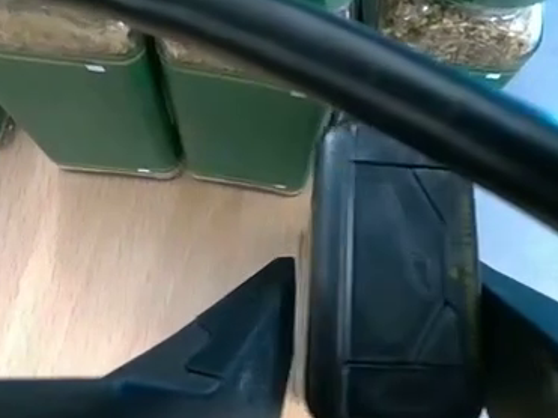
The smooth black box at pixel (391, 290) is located 1 inch from the end effector's fingertips.
